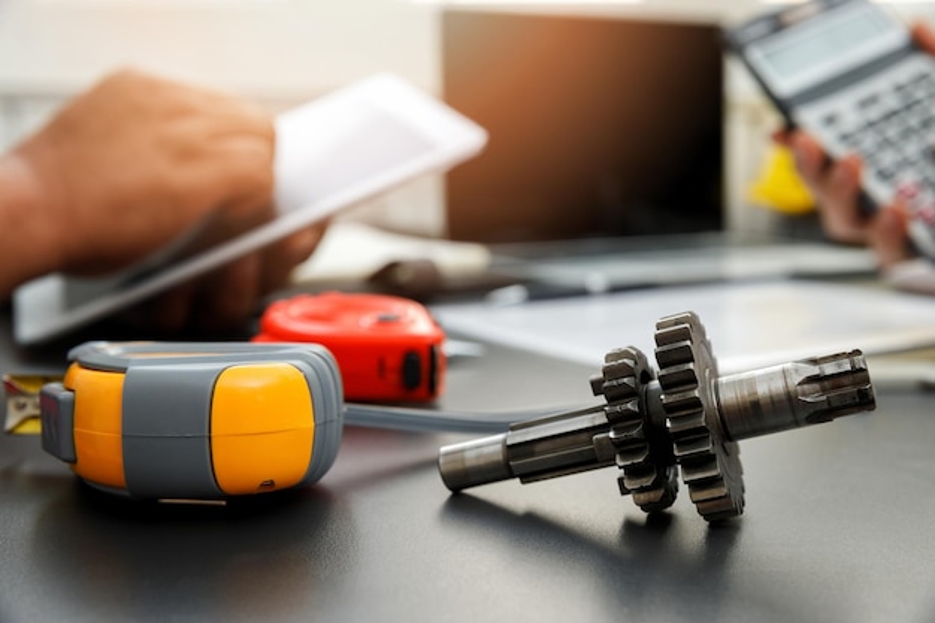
If I'm looking through this camera, how far away is the gear shaft?
Answer:
Around 372 mm.
depth of the white tablet at 305,190
Answer:
Around 667 mm.
What's the z-distance of the red tape measure at 366,342 from the camera?
Answer:
Around 518 mm.
Tell me how far it is between the red tape measure at 366,342 and pixel 926,523.
Answer:
Around 202 mm.
Is distance camera to the measuring tape casing at 196,417 smaller than 600 mm?
Answer:
Yes.
From where this photo was taken, how far away is pixel 914,522?
Answer:
Around 393 mm.
Identify the one closer to the camera: pixel 357,141 or pixel 926,523.
Answer:
Pixel 926,523.
